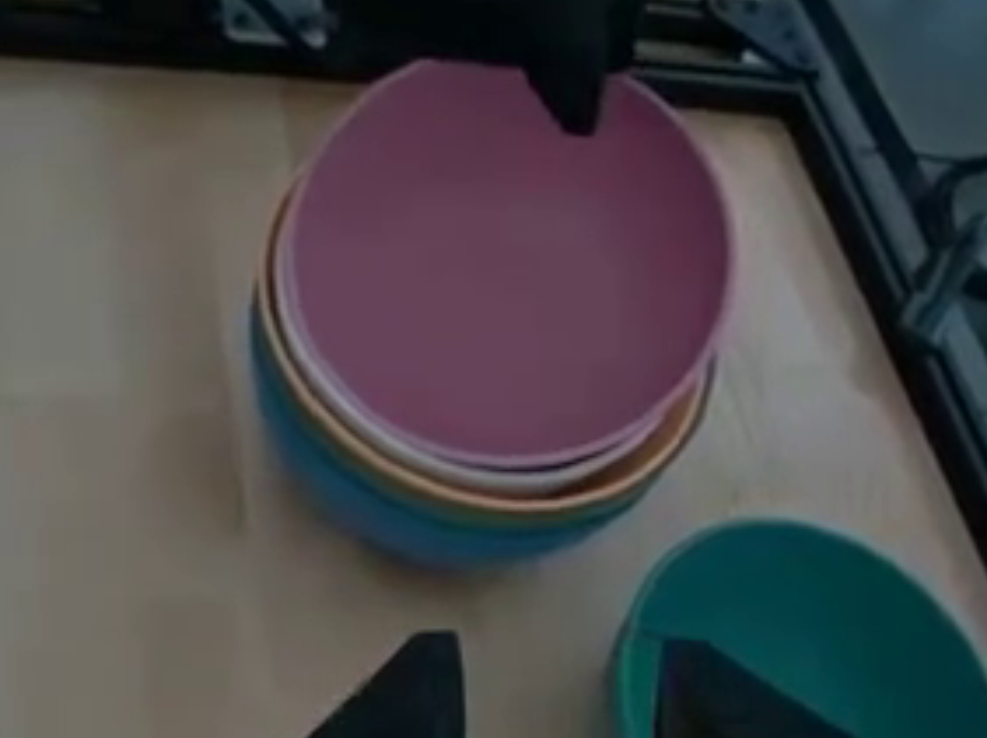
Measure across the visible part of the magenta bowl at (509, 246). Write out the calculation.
Physical size ≈ 14.9 cm
Edge pixels: (287, 250), (730, 287)
Apparent size = √((730 - 287)² + (287 - 250)²) = 445 px
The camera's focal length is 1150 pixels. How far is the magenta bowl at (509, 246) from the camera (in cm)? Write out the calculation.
Depth = focal length · physical size / apparent size = 1150 · 14.9 / 445 = 38.5 cm
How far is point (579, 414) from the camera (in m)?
0.394
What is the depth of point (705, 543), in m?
0.418
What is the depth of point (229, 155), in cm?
54.3
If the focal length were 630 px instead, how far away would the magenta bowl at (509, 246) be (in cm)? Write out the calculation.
Depth = focal length · physical size / apparent size = 630 · 14.9 / 445 = 21.1 cm
